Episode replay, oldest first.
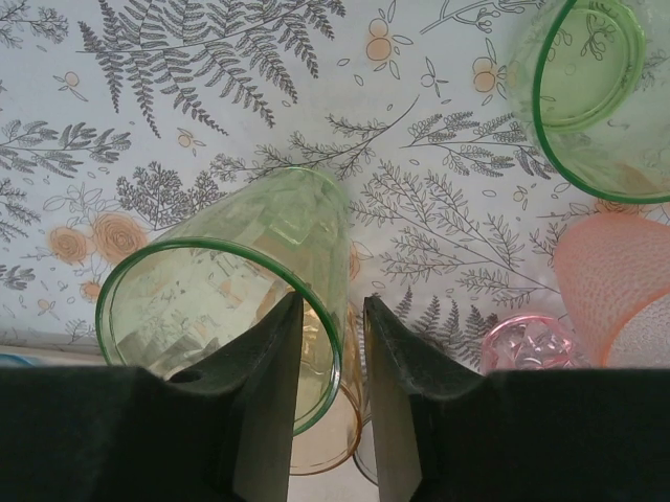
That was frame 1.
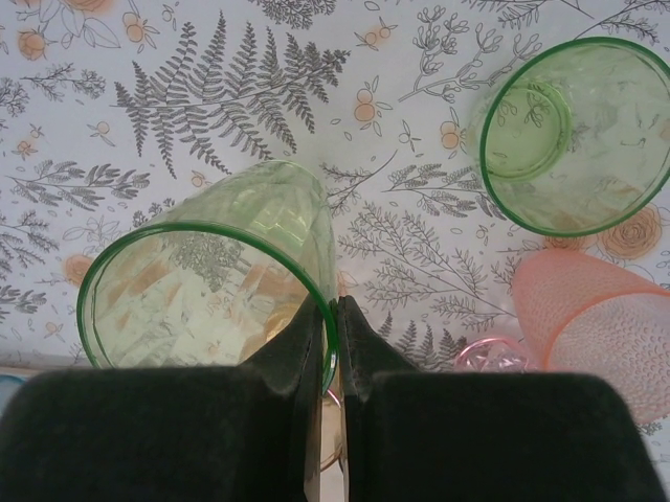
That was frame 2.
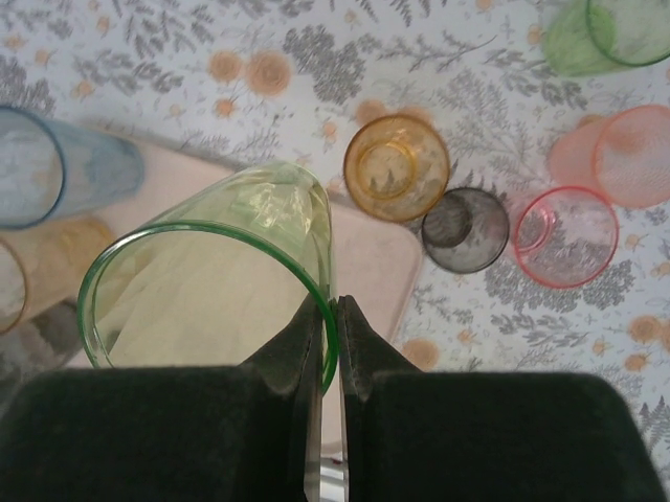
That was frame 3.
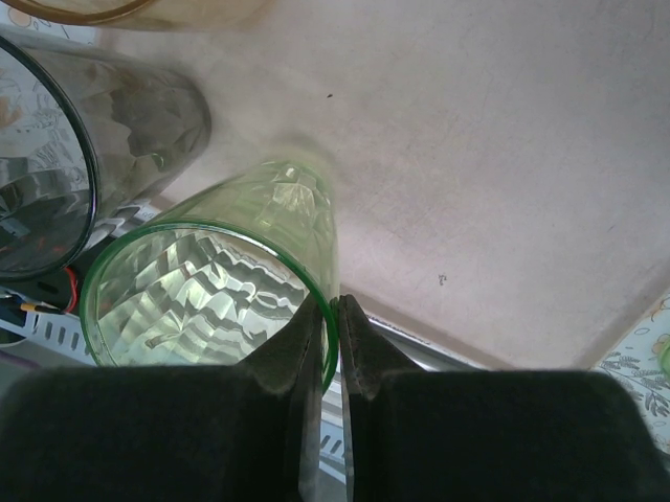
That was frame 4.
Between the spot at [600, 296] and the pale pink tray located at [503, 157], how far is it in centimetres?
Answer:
distance from the pale pink tray located at [503, 157] to the spot at [600, 296] is roughly 12.3 centimetres
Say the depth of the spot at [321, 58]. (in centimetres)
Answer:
The spot at [321, 58] is at a depth of 23.4 centimetres.
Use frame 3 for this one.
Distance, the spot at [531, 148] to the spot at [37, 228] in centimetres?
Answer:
The segment joining the spot at [531, 148] and the spot at [37, 228] has a length of 44.1 centimetres.
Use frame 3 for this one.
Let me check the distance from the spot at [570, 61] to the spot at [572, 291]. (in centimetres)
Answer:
The distance from the spot at [570, 61] to the spot at [572, 291] is 22.6 centimetres.
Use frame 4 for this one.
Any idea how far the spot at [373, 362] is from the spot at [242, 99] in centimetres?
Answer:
The distance separating the spot at [373, 362] and the spot at [242, 99] is roughly 20.6 centimetres.
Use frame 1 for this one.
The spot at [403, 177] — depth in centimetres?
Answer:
The estimated depth of the spot at [403, 177] from the camera is 24.1 centimetres.
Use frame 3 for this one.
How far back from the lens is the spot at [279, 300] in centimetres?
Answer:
Relative to the camera, the spot at [279, 300] sits at a depth of 17.9 centimetres.
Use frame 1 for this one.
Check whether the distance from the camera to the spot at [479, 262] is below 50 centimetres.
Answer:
yes
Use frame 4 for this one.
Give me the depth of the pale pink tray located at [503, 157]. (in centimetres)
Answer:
Along the camera's viewing axis, the pale pink tray located at [503, 157] is 24.9 centimetres out.
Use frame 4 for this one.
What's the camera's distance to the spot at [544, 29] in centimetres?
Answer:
Looking through the camera, the spot at [544, 29] is about 22.2 centimetres away.
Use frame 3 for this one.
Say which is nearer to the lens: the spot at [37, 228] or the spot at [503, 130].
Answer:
Looking at the spot at [37, 228] and the spot at [503, 130], what sits nearer the lens is the spot at [37, 228].
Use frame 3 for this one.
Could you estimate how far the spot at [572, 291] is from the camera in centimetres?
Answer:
From where the picture was taken, the spot at [572, 291] is about 42.9 centimetres away.
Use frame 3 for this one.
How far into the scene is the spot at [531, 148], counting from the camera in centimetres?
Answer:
The spot at [531, 148] has a depth from the camera of 40.2 centimetres.
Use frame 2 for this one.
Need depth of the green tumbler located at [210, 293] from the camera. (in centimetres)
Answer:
The depth at the green tumbler located at [210, 293] is 17.5 centimetres.
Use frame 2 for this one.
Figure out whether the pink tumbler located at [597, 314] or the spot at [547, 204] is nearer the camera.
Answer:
The nearer to the camera, of the spot at [547, 204] and the pink tumbler located at [597, 314], is the pink tumbler located at [597, 314].
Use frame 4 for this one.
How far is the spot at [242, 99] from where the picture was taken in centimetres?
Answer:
Measured from the camera, the spot at [242, 99] is 24.5 centimetres away.
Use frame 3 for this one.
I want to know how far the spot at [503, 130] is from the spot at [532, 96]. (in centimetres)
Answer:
The distance of the spot at [503, 130] from the spot at [532, 96] is about 4.1 centimetres.
